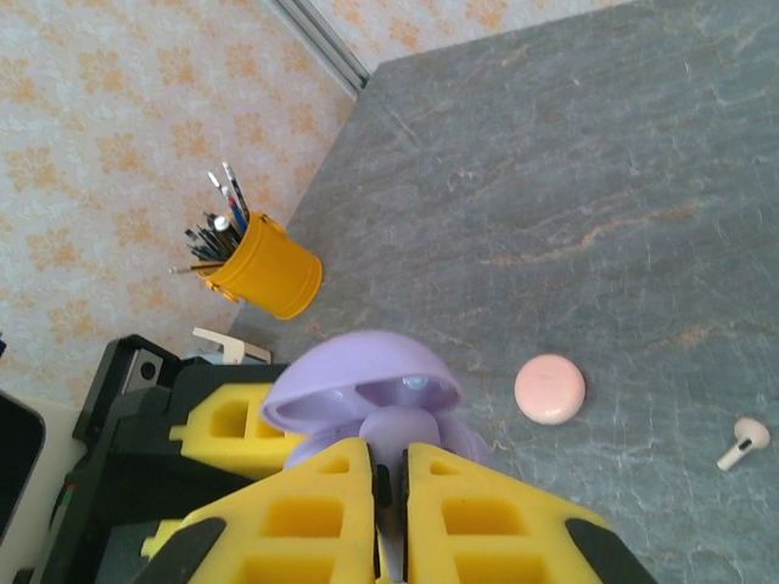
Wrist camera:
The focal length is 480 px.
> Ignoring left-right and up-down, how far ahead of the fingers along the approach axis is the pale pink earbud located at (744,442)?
Close to 0.126 m.
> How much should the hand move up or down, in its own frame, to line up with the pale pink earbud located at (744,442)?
It's 0.116 m down.
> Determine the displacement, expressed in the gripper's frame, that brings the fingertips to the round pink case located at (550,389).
It's 0.108 m right, 0.135 m down and 0.196 m forward in the gripper's frame.
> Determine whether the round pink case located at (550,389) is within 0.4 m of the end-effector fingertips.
Yes.
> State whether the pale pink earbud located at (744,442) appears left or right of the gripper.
Right, as far as I can tell.
